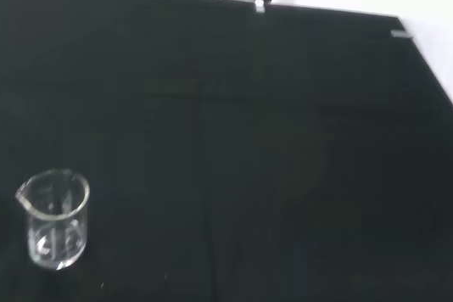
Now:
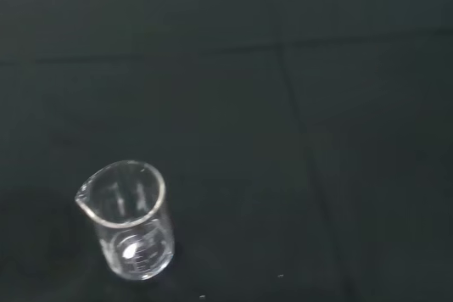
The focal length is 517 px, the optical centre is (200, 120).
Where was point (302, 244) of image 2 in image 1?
[186, 255]
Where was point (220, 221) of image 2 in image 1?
[125, 230]
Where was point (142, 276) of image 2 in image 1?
[55, 266]
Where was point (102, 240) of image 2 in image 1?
[30, 230]
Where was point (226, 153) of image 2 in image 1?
[139, 178]
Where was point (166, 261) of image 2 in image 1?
[77, 256]
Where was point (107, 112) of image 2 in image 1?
[44, 130]
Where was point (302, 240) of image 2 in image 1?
[187, 252]
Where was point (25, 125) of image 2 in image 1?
out of view
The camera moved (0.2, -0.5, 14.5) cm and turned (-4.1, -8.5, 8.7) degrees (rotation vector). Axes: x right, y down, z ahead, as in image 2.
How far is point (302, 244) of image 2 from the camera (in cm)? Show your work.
In image 1: (186, 255)
Lens distortion: small
Corrected for the turn = (186, 255) rotated by (4.1, 8.5, -8.7) degrees = (280, 212)
Shift in y = 212 - 244 = -32 px
Pixels from centre = 212 - 120 = 92 px
Depth = (focal length * move down - pixels from centre * move ahead) / shift = (517 * (-0.5) - 92 * 14.5) / (-32) = (-258.5 - 1334) / (-32) = -1592.5 / (-32) = 49.8 cm
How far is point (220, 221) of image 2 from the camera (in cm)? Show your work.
In image 1: (125, 230)
Lens distortion: small
Corrected for the turn = (125, 230) rotated by (4.1, 8.5, -8.7) degrees = (217, 195)
Shift in y = 195 - 221 = -26 px
Pixels from centre = 195 - 120 = 75 px
Depth = (focal length * move down - pixels from centre * move ahead) / shift = (517 * (-0.5) - 75 * 14.5) / (-26) = (-258.5 - 1087.5) / (-26) = -1346 / (-26) = 51.8 cm
